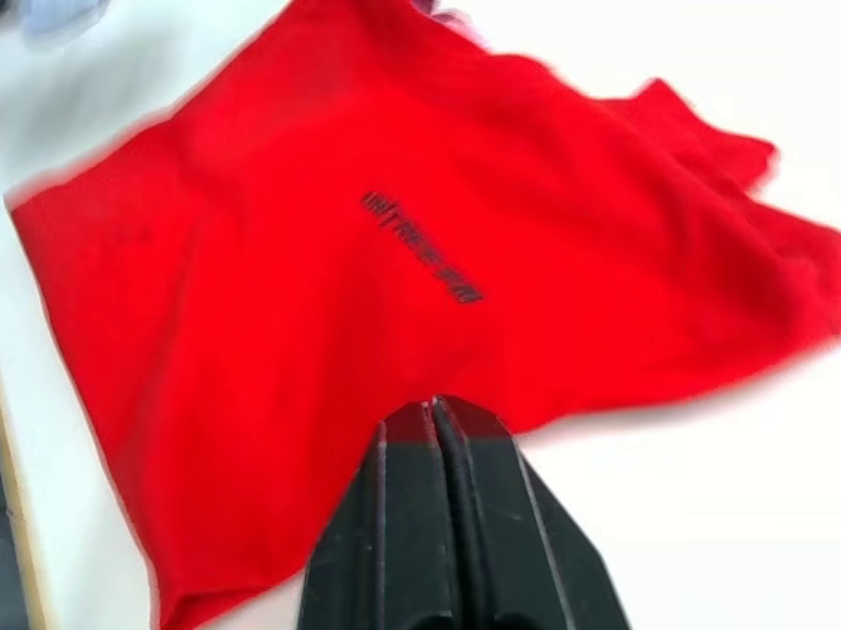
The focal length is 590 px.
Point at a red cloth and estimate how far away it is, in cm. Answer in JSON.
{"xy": [384, 217], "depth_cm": 18.6}
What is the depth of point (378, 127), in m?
0.22
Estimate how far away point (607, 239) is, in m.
0.16
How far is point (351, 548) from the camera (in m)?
0.06
